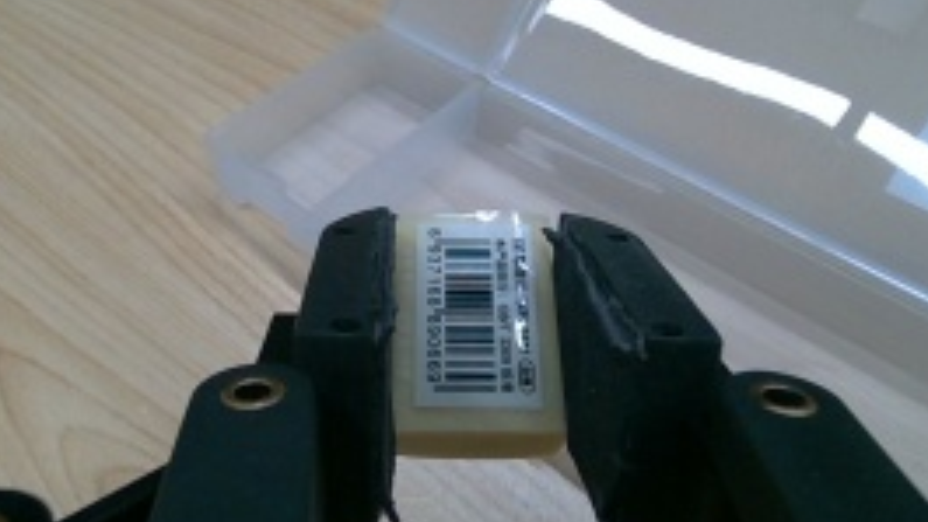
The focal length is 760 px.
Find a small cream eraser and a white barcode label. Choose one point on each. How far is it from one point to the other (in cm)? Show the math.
Small cream eraser: at (478, 366), depth ≈ 9.5 cm
White barcode label: at (478, 313), depth ≈ 9.9 cm
Offset across the image ≈ 0.6 cm
Depth offset = 9.9 - 9.5 = 0.4 cm
Straight-line distance = √(offset across the image² + depth offset²) = √(0.6² + 0.4²) = 0.7 cm
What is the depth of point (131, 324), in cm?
19.1
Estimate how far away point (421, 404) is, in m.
0.093
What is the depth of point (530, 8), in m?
0.220
